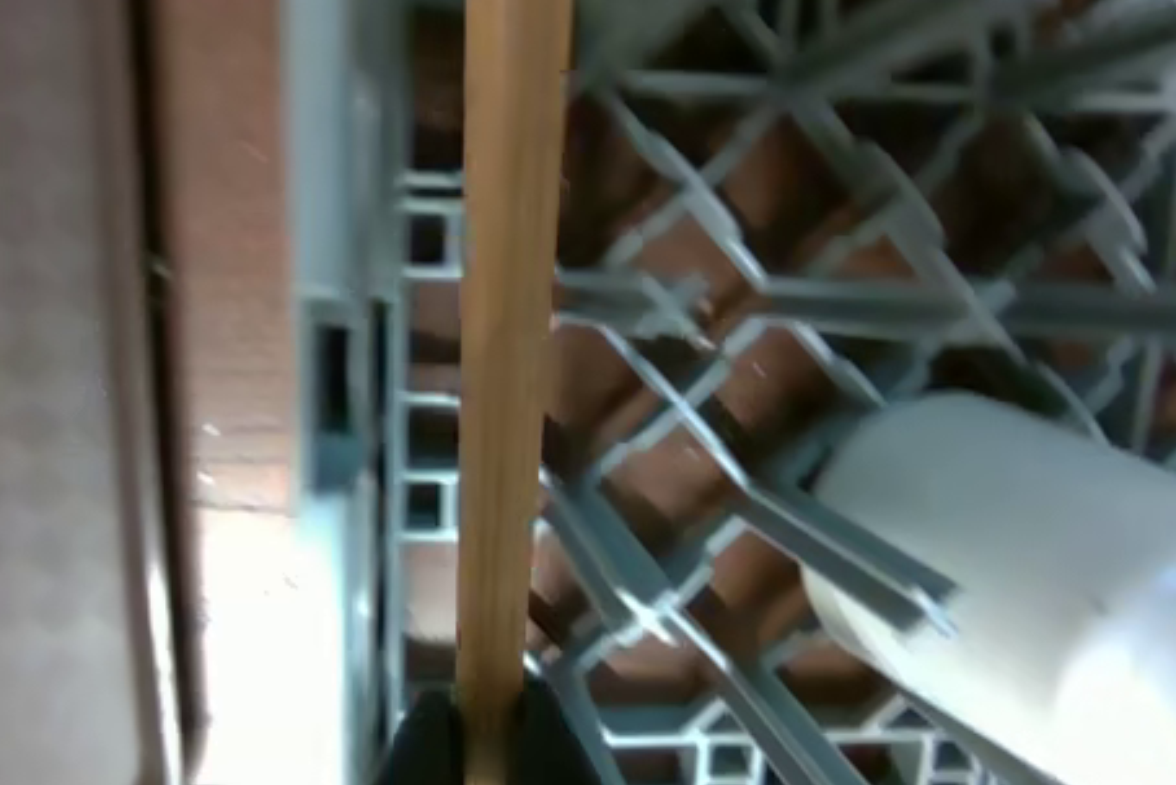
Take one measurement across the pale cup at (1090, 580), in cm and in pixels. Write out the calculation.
Physical span ≈ 6.1 cm
Edges: (1011, 753), (1146, 461)
Span in the image = √((1146 - 1011)² + (753 - 461)²) = 322 px
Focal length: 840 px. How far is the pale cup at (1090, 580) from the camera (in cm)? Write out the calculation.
Distance = focal length × physical span / span in the image = 840 × 6.1 / 322 = 15.9 cm
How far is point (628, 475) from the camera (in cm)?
23.5
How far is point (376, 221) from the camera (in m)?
0.163
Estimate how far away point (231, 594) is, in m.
0.233
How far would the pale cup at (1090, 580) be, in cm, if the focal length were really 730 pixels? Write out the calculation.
Distance = focal length × physical span / span in the image = 730 × 6.1 / 322 = 13.8 cm
